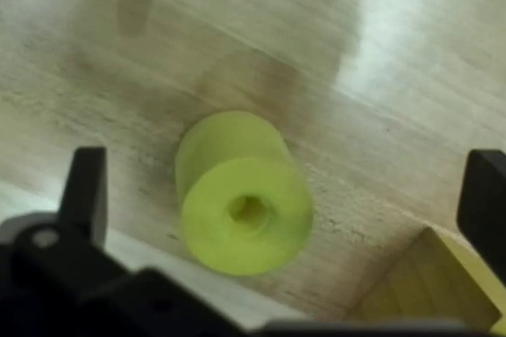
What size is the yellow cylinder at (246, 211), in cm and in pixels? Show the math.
True span ≈ 4.9 cm
Edge pixels: (233, 111), (254, 274)
Span in the image = √((254 − 233)² + (274 − 111)²) = 164 px
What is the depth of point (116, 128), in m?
0.211
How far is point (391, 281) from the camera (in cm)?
22.6
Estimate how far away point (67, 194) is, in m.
0.130
